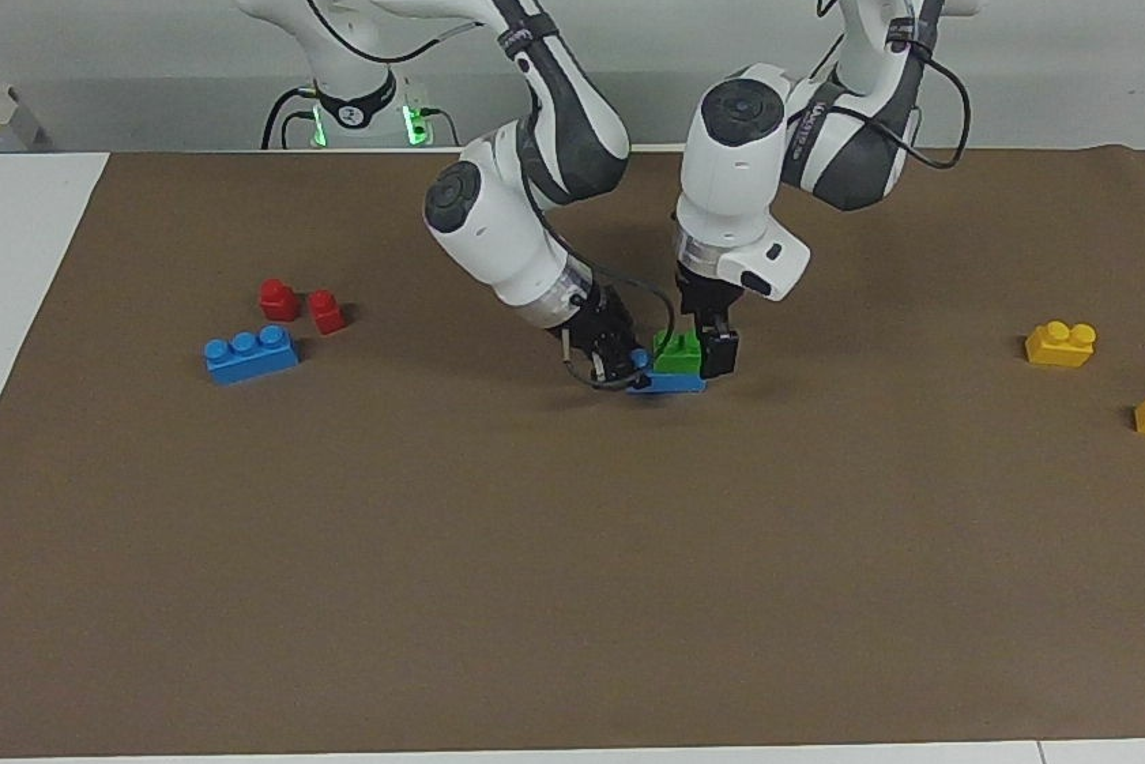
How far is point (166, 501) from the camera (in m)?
0.92
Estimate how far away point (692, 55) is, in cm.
187.5
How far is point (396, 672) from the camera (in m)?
0.82
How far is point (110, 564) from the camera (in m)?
0.87
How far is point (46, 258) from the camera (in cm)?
110.3
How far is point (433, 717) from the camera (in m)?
0.80
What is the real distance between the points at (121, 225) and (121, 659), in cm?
58.9
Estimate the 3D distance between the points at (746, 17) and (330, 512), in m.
1.38
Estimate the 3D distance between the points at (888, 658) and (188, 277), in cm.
95.2
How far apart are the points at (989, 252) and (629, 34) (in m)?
1.00
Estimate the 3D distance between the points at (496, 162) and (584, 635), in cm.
47.9
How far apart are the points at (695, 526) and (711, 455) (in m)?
0.09
